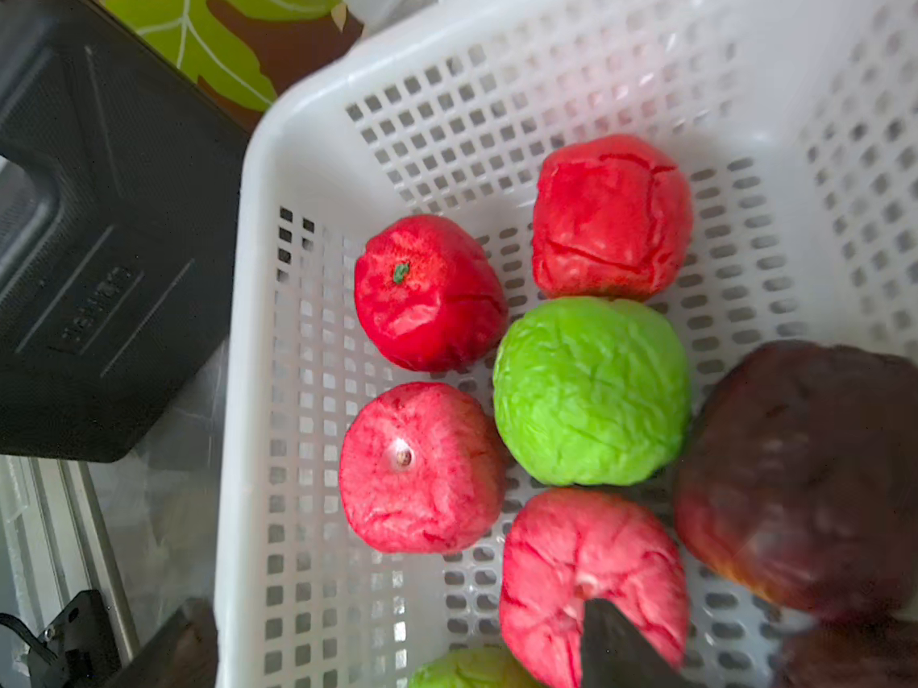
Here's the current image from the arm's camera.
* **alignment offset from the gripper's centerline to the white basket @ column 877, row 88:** right 159mm / up 72mm
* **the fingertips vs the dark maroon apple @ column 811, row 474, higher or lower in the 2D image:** lower
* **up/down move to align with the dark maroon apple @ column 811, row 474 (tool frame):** down 21mm
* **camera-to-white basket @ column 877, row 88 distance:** 179mm
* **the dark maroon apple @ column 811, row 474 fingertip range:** 139mm
